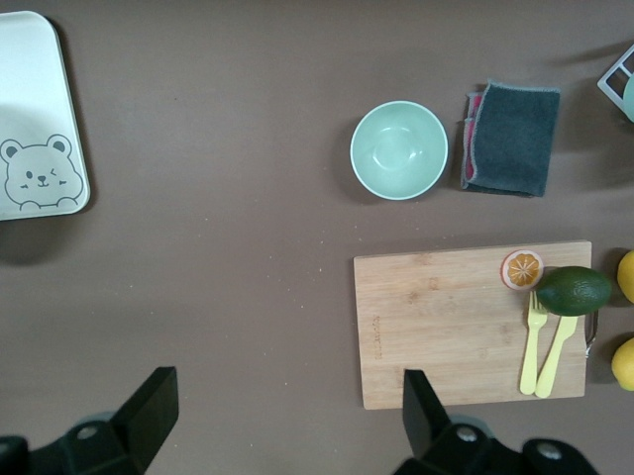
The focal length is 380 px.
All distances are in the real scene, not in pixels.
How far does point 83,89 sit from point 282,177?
30.1 centimetres

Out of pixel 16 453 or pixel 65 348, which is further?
pixel 65 348

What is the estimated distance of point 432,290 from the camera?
544 mm

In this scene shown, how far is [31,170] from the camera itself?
544 millimetres

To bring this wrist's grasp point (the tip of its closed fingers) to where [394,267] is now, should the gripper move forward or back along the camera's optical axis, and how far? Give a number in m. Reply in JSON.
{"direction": "forward", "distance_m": 0.377}

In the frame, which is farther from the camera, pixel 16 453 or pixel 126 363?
pixel 126 363

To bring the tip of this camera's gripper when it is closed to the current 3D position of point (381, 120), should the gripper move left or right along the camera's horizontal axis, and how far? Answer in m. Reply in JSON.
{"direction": "right", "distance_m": 0.090}

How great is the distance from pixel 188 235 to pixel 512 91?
0.482 m

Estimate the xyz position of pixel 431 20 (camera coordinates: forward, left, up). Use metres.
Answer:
(0.494, -0.146, 0.285)

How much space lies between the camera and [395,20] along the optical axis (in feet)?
1.629

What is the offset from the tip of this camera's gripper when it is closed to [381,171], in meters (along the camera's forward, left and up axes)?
(0.351, -0.095, 0.150)

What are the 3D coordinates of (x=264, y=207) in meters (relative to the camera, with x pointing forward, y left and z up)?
(0.546, 0.079, 0.045)

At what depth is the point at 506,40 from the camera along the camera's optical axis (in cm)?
49.5

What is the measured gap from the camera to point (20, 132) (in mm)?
534

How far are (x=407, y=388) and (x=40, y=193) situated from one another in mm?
611

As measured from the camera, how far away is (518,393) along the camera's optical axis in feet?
1.861

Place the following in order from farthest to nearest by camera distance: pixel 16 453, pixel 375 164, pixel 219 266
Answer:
pixel 219 266 > pixel 375 164 > pixel 16 453

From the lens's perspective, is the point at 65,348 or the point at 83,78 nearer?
the point at 83,78

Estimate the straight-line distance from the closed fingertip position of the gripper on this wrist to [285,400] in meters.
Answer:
0.477

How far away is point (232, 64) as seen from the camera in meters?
0.513

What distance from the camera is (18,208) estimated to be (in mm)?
554

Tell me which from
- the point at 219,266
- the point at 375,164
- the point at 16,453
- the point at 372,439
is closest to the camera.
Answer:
the point at 16,453

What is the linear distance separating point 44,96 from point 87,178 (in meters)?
0.123

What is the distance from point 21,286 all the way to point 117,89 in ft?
1.099

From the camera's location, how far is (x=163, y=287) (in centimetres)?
57.3

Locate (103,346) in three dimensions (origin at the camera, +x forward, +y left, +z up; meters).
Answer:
(0.593, 0.336, -0.168)

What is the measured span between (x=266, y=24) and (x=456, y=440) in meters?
0.536
